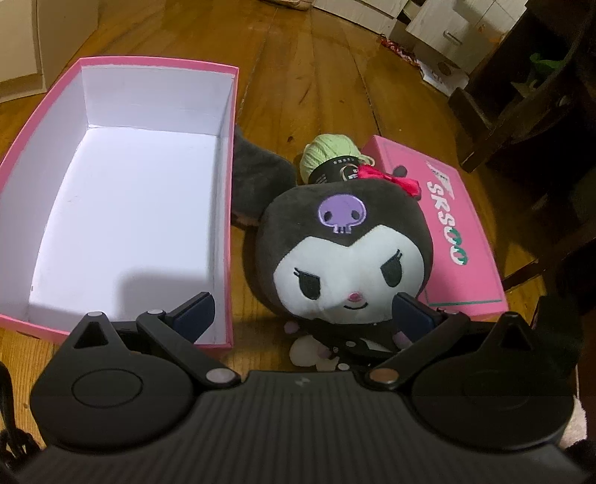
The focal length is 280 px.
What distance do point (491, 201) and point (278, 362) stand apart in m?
0.633

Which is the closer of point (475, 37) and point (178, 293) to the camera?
point (178, 293)

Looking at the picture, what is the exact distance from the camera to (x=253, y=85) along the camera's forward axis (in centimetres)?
44.4

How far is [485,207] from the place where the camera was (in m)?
0.546

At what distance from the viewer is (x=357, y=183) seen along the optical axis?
0.207m

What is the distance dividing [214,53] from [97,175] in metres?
0.368

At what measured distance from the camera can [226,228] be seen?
0.550ft

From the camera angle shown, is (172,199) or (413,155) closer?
(172,199)

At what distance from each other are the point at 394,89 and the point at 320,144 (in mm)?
547

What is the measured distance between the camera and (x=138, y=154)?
28.6 centimetres

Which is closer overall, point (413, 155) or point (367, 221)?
point (367, 221)

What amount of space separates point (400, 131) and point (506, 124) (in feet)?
0.860

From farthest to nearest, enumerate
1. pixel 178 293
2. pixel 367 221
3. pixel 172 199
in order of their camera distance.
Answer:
1. pixel 172 199
2. pixel 178 293
3. pixel 367 221

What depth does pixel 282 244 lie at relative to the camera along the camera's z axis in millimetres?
200

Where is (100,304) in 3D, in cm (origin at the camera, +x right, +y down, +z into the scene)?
(-18.3, 6.8, 19.9)

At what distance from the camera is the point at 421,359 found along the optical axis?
6.5 cm

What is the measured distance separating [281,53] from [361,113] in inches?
9.63

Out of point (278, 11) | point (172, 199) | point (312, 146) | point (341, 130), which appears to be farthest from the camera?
point (278, 11)

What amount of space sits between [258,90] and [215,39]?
23.0 cm

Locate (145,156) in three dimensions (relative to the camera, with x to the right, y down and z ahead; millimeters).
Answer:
(-188, -89, 290)

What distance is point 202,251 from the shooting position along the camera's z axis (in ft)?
0.866

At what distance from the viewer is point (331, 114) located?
48.2cm

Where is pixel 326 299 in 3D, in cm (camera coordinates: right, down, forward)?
(1.7, 4.8, 18.5)
